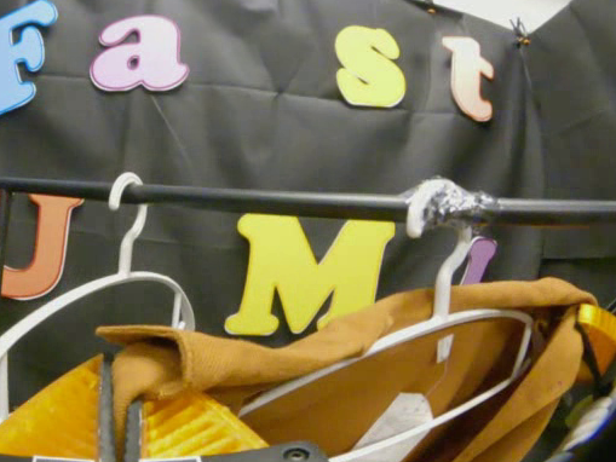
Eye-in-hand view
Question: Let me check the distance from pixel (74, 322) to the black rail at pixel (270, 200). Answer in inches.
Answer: 24.7 in

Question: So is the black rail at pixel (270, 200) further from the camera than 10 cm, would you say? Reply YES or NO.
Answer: YES

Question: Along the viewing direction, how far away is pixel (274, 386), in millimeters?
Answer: 161 mm

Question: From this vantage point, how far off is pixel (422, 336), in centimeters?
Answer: 20.8 cm

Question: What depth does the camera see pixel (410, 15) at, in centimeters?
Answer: 84.1 cm

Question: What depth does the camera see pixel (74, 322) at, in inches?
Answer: 25.4 in

